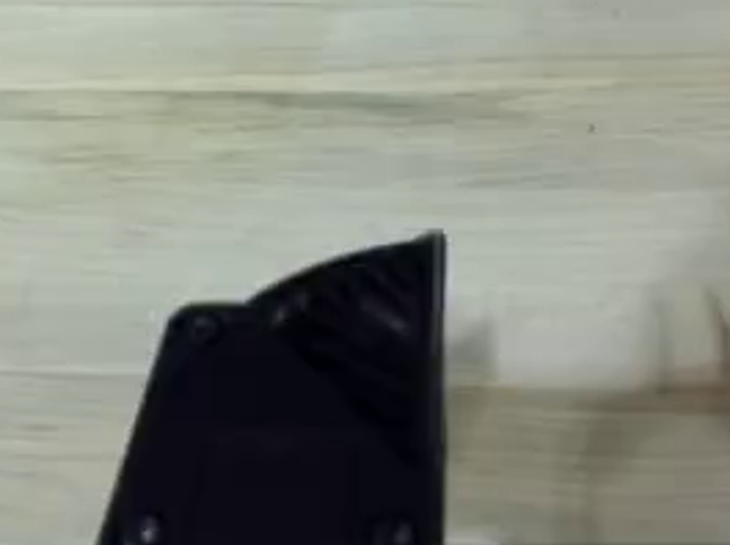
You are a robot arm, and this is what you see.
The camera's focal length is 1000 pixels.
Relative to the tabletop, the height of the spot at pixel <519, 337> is 0.00 m.
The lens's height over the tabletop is 0.44 m.
